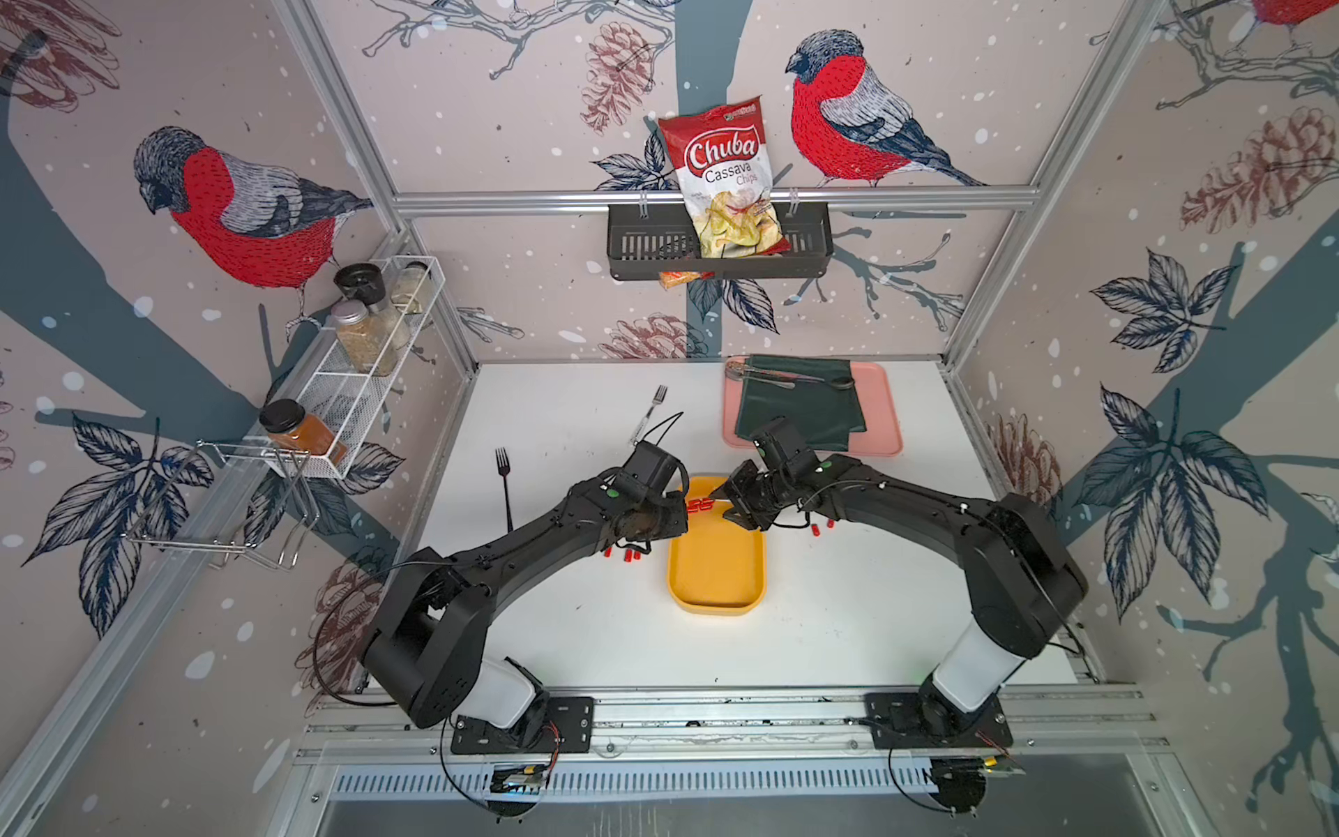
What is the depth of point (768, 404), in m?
1.139
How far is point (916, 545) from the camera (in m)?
0.563
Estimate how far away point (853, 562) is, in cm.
90.8
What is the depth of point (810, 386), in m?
1.177
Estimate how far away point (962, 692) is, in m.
0.615
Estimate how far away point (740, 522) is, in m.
0.823
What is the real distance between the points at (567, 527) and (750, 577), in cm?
44.4
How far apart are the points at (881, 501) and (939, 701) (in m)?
0.302
